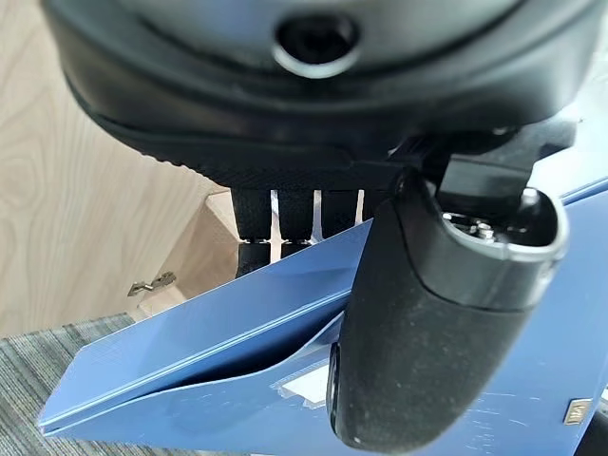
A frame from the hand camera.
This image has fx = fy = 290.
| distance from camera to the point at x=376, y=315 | 6.7 cm |
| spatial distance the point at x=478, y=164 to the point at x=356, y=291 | 4.1 cm |
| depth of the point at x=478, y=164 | 5.2 cm |
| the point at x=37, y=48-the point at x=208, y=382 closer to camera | the point at x=208, y=382 |
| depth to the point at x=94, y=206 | 38.1 cm |
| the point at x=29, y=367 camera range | 52.4 cm |
